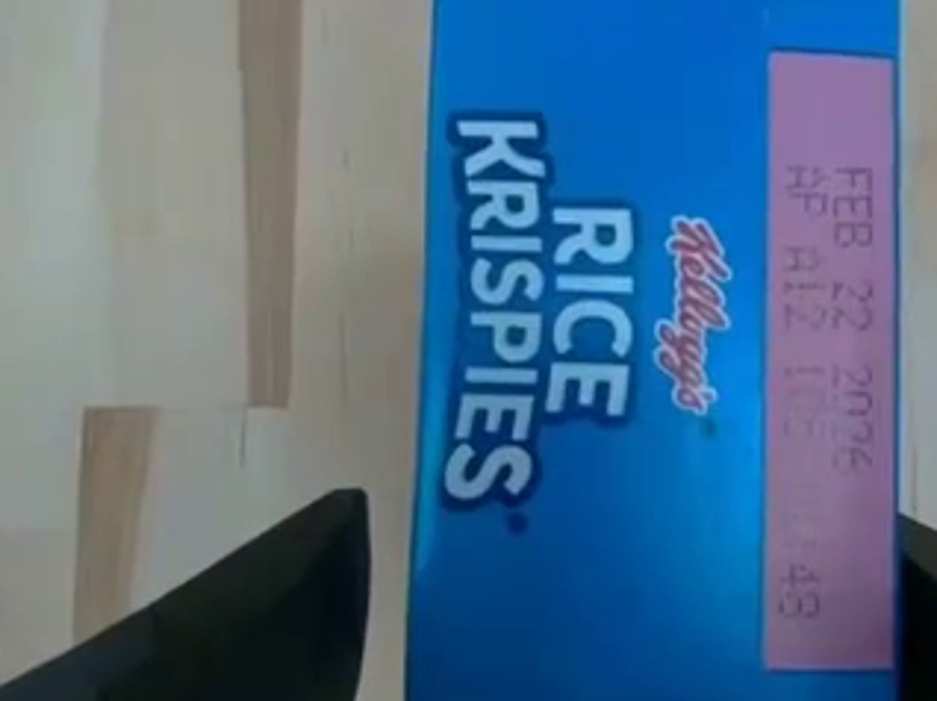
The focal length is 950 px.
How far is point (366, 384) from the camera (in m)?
0.20
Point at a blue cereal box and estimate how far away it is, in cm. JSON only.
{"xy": [655, 540], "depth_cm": 8.1}
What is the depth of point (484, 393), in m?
0.08
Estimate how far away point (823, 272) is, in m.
0.08
